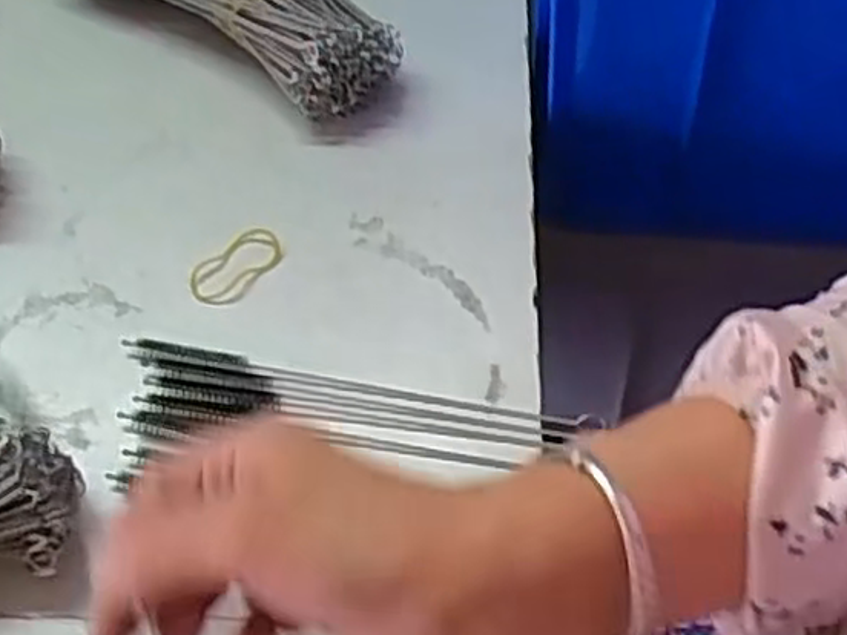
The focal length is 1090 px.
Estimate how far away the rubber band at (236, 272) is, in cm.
48.1
